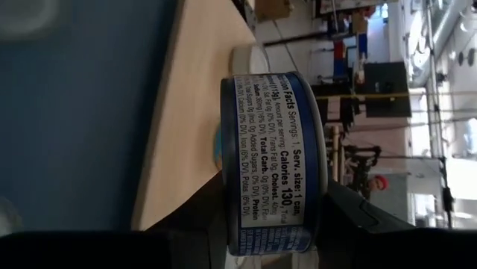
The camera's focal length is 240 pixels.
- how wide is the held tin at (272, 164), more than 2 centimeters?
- Yes.
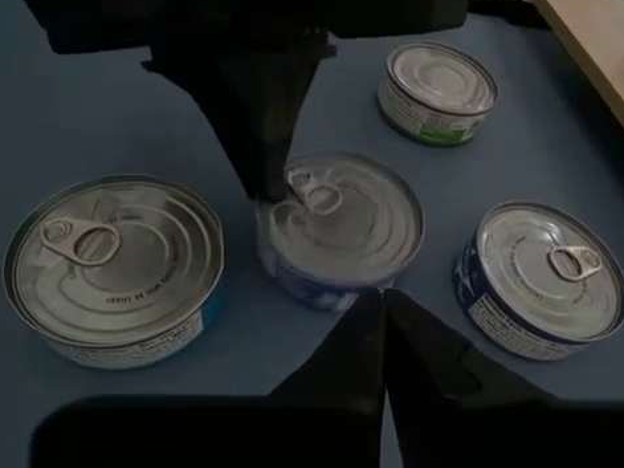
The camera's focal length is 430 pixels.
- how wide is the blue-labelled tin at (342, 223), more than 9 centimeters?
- No.
